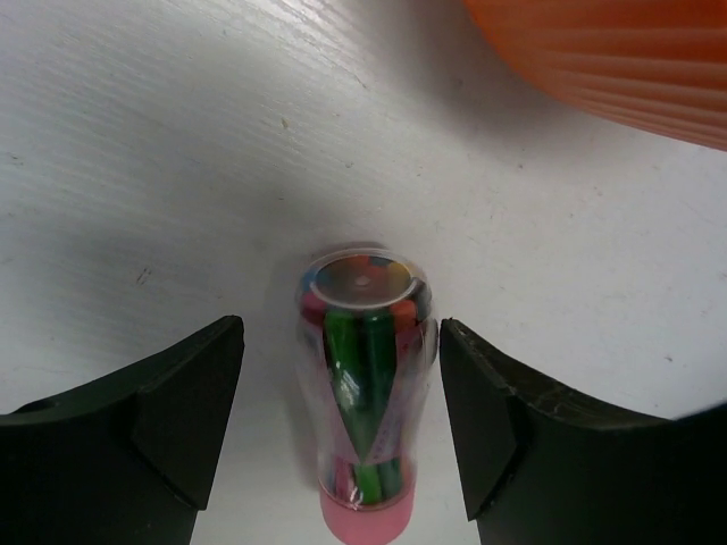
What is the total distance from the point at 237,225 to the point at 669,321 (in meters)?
0.218

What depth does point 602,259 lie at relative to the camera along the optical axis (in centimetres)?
19.5

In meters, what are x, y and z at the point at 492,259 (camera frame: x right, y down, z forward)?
(0.056, -0.007, 0.181)

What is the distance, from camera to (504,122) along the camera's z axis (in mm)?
155

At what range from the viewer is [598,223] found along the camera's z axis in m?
0.185

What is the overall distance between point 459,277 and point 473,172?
4.3 centimetres

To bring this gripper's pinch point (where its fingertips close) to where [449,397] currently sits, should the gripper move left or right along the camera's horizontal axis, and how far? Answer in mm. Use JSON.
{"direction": "right", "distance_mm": 33}

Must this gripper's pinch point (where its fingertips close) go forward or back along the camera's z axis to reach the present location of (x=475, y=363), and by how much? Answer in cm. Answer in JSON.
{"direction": "back", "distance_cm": 4.8}

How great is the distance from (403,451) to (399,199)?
91 mm

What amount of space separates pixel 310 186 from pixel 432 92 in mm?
50

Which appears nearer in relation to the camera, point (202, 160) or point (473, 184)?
point (202, 160)

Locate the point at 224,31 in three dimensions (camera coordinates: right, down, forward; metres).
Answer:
(-0.036, -0.068, 0.123)

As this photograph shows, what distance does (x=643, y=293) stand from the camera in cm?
21.2

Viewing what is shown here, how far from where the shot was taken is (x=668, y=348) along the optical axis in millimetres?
236

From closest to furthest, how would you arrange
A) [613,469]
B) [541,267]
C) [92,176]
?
1. [613,469]
2. [92,176]
3. [541,267]

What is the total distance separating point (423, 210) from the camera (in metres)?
0.163

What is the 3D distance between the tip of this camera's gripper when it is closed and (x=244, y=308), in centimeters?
3.9

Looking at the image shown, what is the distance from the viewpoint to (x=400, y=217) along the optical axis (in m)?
0.162

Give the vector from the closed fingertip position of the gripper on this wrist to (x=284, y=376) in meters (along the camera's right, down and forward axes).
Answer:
(-0.024, 0.024, 0.034)

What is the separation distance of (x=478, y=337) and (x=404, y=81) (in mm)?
83

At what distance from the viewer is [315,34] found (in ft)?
0.421

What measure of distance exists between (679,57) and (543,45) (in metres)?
0.034

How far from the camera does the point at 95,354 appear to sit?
159 mm

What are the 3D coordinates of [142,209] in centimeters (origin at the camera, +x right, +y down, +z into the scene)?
(-6.7, -2.1, 14.0)

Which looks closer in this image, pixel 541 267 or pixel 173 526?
pixel 173 526

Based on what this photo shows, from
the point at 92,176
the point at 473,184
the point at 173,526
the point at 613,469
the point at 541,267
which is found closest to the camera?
the point at 613,469

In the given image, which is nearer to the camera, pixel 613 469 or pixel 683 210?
pixel 613 469
